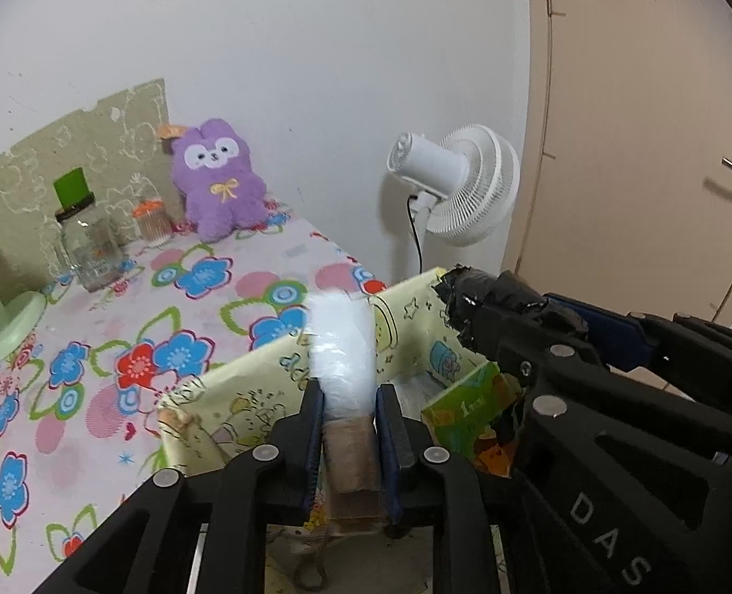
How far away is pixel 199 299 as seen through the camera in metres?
0.355

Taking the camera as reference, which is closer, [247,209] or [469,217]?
[247,209]

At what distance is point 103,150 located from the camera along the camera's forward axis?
386mm

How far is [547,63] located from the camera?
71.7 cm

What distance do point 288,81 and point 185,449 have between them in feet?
2.092

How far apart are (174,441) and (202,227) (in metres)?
0.406

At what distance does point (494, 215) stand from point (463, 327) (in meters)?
0.554

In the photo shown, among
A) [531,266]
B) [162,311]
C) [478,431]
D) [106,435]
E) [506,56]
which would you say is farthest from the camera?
[531,266]

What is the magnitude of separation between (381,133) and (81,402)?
0.765 m

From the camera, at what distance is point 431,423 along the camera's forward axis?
183 millimetres

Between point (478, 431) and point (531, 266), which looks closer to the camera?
point (478, 431)

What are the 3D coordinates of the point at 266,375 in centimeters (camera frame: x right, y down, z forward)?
(-5.3, 4.2, 16.5)

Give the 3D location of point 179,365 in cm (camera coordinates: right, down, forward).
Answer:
(-18.2, 6.6, 27.8)

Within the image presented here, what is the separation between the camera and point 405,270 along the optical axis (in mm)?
1022

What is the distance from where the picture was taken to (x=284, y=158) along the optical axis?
613 millimetres

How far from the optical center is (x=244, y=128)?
530mm

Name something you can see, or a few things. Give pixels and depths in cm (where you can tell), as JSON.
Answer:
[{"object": "floral cloth", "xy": [78, 308], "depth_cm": 34.8}, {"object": "small orange-topped jar", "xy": [152, 224], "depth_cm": 44.8}, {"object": "yellow cartoon-print fabric box", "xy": [248, 393], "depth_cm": 16.3}, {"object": "white standing fan", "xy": [465, 187], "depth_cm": 64.0}, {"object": "green-lidded glass jar", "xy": [89, 250]}, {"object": "purple plush toy", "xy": [216, 187], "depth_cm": 44.2}]

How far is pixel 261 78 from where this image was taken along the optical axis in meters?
0.491
